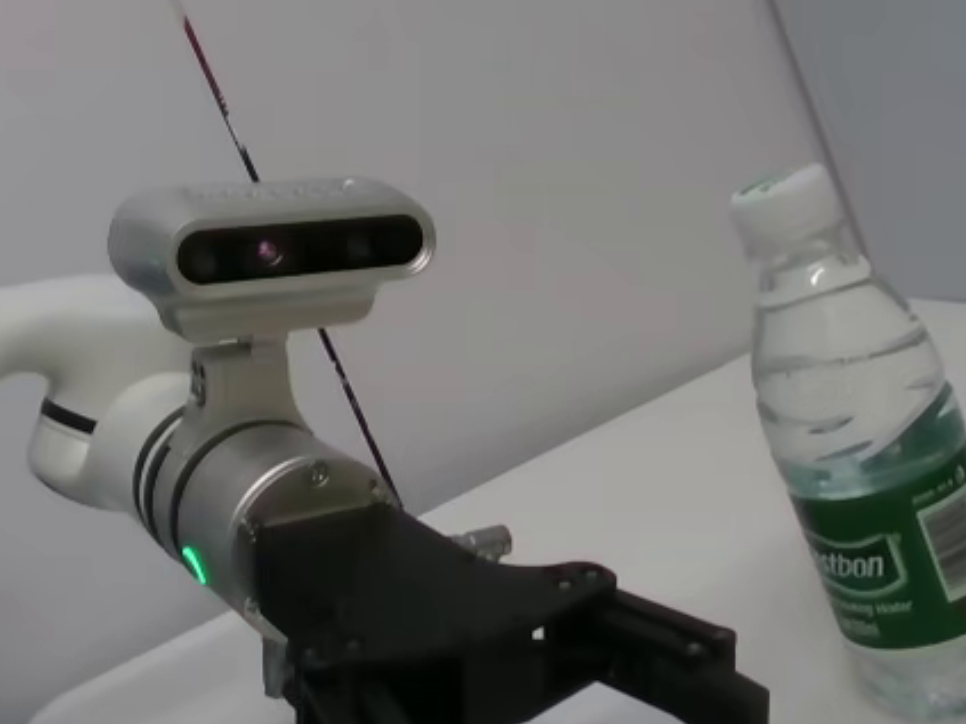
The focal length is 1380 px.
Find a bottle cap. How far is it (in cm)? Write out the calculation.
Location: (791, 208)
Edge pixels: (738, 227), (834, 190)
Apparent span = √((834 - 738)² + (227 - 190)²) = 103 px
Real span ≈ 3.1 cm
Depth = focal length · real span / apparent span = 1380 · 3.1 / 103 = 41.5 cm
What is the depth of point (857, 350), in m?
0.423
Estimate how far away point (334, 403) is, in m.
0.886
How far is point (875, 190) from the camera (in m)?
0.893
